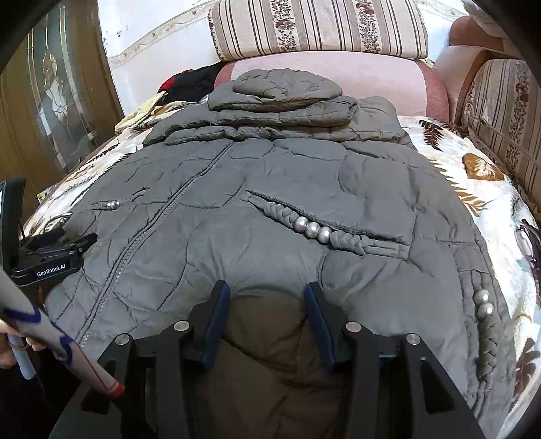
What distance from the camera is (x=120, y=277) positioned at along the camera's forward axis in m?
0.12

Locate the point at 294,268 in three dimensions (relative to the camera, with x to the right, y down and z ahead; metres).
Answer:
(0.016, 0.020, 0.119)

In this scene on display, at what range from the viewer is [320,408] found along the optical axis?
63 mm

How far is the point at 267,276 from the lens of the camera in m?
0.12

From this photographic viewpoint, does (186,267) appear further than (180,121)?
No

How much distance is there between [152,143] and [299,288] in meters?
0.41

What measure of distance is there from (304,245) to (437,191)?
13.7cm

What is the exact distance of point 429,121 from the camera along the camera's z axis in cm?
38.4

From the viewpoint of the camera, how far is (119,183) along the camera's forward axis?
252 millimetres

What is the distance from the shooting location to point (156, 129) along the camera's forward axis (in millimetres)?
361

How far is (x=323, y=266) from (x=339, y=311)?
0.04m

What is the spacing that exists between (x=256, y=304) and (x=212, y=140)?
0.913 ft

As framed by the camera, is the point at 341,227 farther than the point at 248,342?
Yes

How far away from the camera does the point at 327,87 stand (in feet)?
0.88

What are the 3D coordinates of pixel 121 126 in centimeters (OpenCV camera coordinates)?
(-66.1, -48.4, 67.8)

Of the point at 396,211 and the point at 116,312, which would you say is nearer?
the point at 116,312

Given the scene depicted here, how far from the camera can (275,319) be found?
9.8 centimetres

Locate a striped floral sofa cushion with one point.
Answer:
[318, 28]
